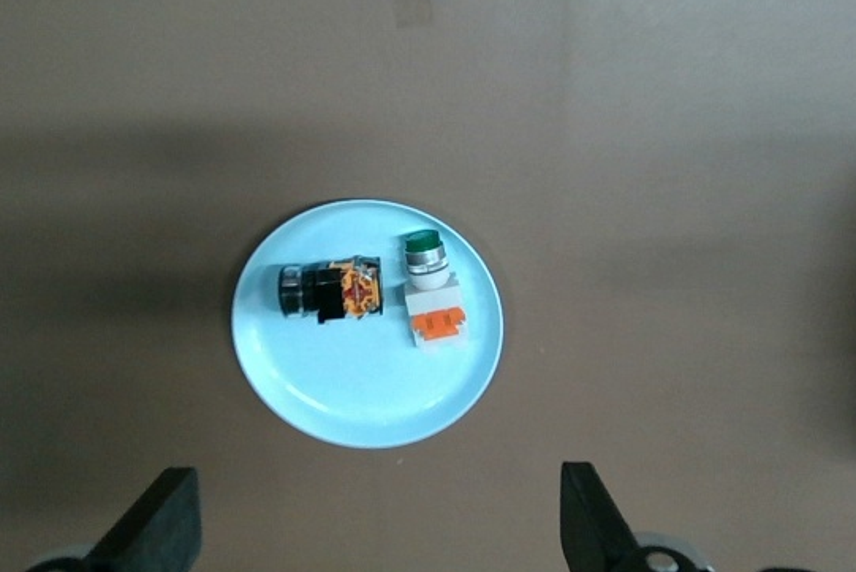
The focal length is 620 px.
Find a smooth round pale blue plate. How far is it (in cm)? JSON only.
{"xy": [315, 396], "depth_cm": 44.7}
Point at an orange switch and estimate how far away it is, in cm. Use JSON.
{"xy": [329, 292], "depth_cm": 39.3}
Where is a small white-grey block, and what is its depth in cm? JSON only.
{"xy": [431, 295], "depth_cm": 39.5}
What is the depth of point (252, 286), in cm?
41.4
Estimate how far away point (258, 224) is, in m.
0.412
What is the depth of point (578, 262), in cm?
42.1
